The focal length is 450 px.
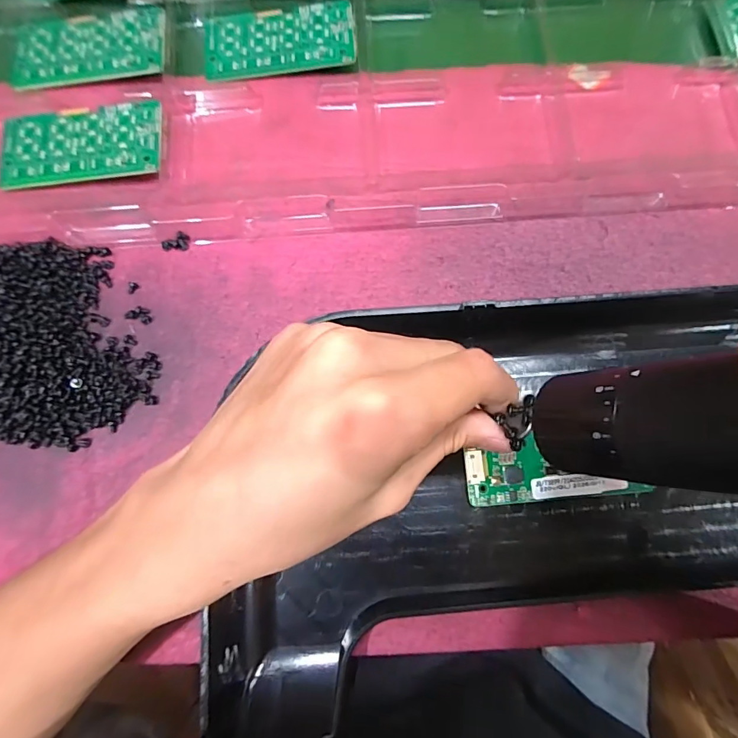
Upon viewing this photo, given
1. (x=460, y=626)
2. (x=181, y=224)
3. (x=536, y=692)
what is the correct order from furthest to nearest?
(x=536, y=692), (x=181, y=224), (x=460, y=626)

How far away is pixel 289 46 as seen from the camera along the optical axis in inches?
11.16

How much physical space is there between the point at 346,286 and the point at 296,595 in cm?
16.4

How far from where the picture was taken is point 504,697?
342 mm

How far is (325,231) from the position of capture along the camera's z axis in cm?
26.2

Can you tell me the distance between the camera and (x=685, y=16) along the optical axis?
0.30 m

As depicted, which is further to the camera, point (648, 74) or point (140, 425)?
point (648, 74)

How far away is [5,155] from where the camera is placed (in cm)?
26.6

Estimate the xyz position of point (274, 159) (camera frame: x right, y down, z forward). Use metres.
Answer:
(-0.057, -0.126, 0.272)

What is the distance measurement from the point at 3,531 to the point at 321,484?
20.7cm

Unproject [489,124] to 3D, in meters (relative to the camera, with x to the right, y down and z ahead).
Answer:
(0.076, -0.154, 0.279)

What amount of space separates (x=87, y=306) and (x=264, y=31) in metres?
0.20

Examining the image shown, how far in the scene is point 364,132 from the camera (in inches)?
10.82

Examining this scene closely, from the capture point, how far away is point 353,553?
0.22 meters

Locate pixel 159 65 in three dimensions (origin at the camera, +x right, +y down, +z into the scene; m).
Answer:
(-0.127, -0.184, 0.276)

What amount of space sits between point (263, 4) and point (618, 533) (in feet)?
1.25

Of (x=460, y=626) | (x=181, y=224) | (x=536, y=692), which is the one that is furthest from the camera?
(x=536, y=692)

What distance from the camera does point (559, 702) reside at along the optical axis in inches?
13.50

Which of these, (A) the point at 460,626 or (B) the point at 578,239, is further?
(B) the point at 578,239

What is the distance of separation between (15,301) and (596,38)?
1.310ft

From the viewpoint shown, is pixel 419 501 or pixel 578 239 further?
pixel 578 239

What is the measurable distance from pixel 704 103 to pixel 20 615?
443 mm

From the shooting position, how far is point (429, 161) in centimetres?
27.1
